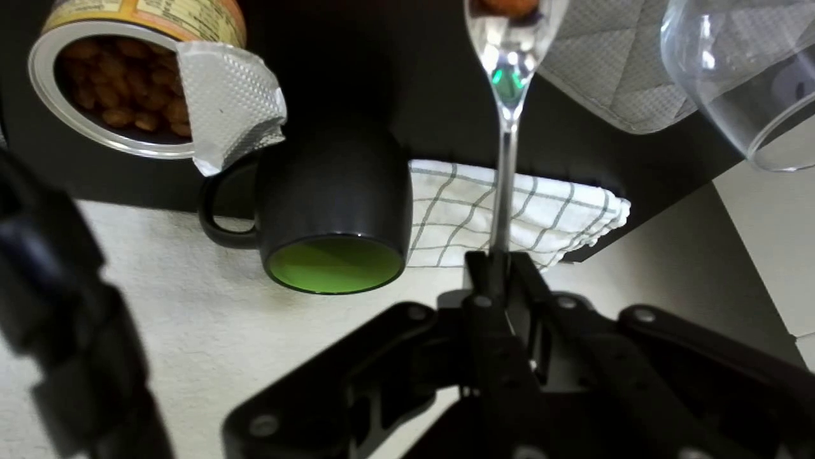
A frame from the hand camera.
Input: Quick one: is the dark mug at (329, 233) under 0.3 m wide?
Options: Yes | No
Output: Yes
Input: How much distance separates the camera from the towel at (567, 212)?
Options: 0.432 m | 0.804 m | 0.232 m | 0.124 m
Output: 0.432 m
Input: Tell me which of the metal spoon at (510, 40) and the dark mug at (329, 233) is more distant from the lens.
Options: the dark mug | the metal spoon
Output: the dark mug
